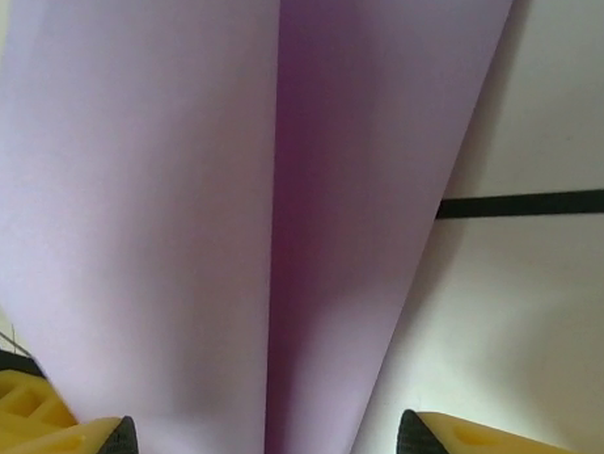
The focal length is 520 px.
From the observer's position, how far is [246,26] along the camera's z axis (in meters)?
0.088

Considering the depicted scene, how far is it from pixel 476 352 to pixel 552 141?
4.3 cm

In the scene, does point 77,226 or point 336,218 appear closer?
point 77,226

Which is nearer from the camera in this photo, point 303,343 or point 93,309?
point 93,309

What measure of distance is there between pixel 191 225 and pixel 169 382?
32 millimetres

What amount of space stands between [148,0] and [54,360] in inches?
2.69

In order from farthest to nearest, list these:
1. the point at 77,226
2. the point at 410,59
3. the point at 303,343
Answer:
the point at 303,343
the point at 410,59
the point at 77,226

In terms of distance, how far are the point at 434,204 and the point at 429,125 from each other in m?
0.016

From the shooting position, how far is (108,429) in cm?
7.9

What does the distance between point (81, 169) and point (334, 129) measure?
0.061m

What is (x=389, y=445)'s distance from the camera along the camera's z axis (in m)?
0.124

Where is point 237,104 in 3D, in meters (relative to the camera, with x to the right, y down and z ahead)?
(-0.011, -0.021, 0.090)

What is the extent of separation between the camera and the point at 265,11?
0.089 meters

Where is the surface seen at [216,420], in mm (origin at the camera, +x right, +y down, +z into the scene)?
(-17, 40, 103)

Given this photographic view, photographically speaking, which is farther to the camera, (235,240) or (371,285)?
(371,285)

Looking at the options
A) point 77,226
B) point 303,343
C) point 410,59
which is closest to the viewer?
point 77,226

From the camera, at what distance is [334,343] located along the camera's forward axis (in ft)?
0.427

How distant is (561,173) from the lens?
0.093m

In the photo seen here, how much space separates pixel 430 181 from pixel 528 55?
0.029 m

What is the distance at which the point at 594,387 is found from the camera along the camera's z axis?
0.090 meters

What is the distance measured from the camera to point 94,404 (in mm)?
100

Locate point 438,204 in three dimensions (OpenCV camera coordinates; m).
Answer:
(0.028, -0.005, 0.110)

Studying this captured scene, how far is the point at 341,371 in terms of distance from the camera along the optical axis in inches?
5.12
